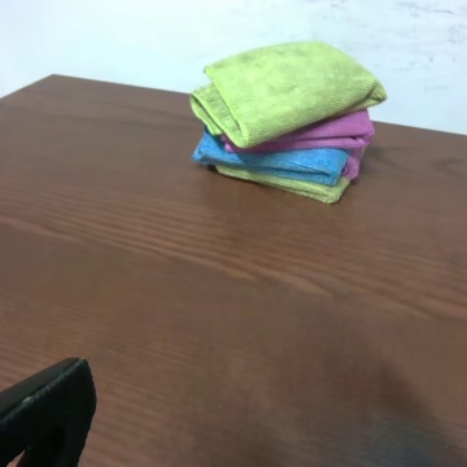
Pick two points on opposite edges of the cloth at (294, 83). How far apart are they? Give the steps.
Physical span ≈ 16.5 cm
Edge pixels: (197, 116), (357, 62)
Span in the image = √((357 − 197)² + (116 − 62)²) = 169 px
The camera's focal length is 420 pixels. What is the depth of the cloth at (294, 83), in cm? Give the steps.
Depth = focal length × physical span ÷ span in the image = 420 × 16.5 ÷ 169 = 41.0 cm
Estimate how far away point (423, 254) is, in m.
0.372
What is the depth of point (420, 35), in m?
0.557
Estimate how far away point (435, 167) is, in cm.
49.8
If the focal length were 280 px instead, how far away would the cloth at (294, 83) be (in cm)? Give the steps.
Depth = focal length × physical span ÷ span in the image = 280 × 16.5 ÷ 169 = 27.3 cm
